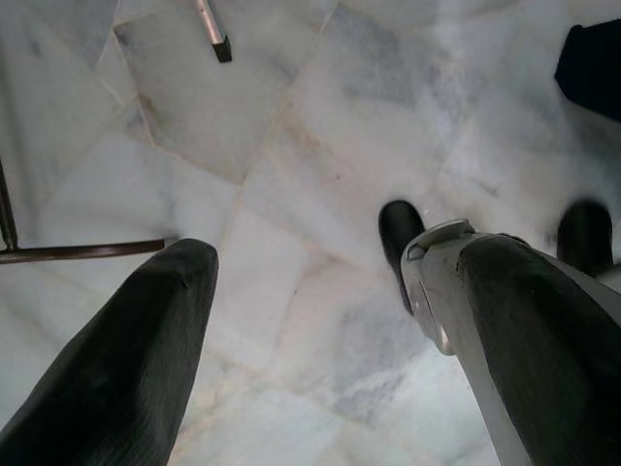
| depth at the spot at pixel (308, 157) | 62.8 cm. |
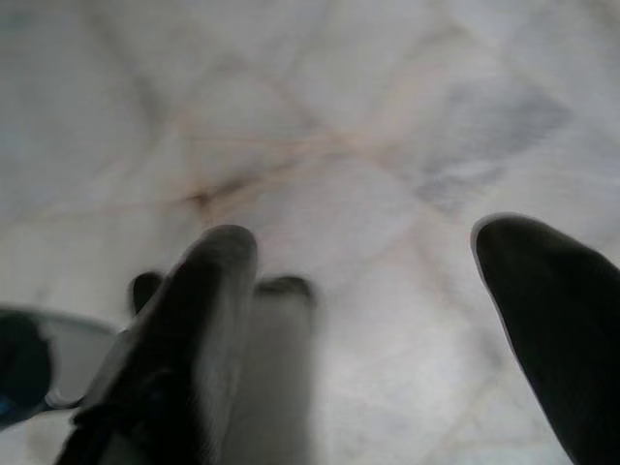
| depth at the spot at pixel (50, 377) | 30.7 cm. |
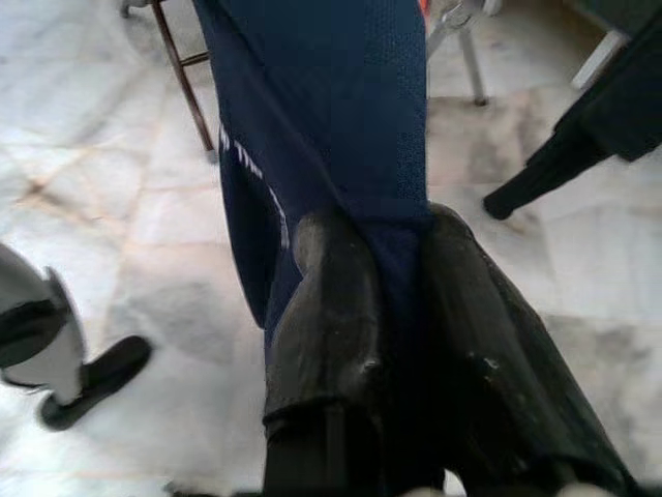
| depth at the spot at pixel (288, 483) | 6.1 cm. |
